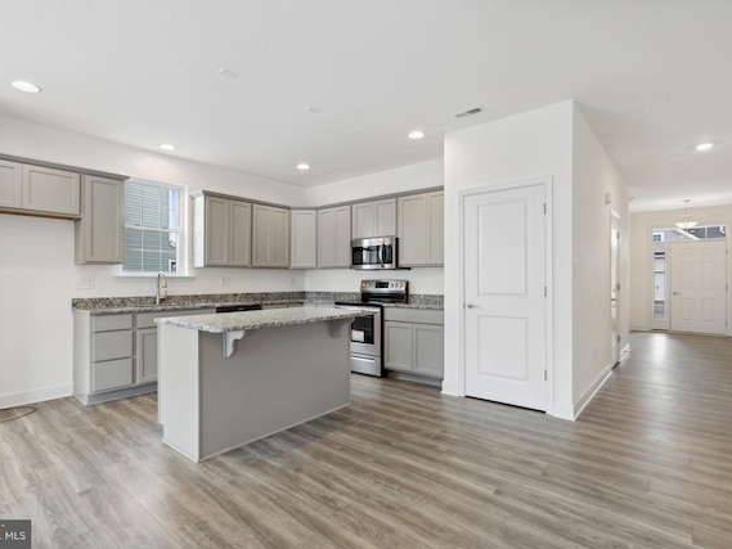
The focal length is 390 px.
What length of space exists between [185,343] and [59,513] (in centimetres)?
108

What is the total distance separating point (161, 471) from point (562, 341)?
3259 millimetres

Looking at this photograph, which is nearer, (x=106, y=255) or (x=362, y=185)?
(x=106, y=255)

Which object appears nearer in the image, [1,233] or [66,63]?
[66,63]

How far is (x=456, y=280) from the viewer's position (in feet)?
13.5

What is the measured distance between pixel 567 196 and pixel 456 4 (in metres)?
1.95

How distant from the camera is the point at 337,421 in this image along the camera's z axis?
11.0ft

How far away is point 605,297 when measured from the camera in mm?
4774

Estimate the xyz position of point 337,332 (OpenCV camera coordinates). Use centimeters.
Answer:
(-27, 53, 362)

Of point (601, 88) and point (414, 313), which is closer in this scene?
point (601, 88)

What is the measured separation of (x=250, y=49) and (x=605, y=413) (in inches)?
165

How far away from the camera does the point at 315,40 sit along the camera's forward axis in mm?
2550

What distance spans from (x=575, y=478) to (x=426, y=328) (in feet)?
7.60

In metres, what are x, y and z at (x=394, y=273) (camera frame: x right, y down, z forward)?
(0.39, -0.02, 5.59)

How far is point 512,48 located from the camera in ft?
8.73

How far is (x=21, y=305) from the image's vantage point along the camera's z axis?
374cm

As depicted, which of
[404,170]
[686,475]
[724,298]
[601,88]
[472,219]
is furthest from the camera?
[724,298]

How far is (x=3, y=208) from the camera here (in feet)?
11.4

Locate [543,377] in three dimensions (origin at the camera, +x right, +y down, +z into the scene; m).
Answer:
(1.59, 0.93, 3.59)

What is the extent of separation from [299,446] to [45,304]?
3.12m

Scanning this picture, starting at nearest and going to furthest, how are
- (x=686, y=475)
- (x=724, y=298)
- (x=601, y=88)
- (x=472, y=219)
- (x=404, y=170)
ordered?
(x=686, y=475) → (x=601, y=88) → (x=472, y=219) → (x=404, y=170) → (x=724, y=298)

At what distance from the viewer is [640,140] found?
4484mm

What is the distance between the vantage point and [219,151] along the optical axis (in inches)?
187
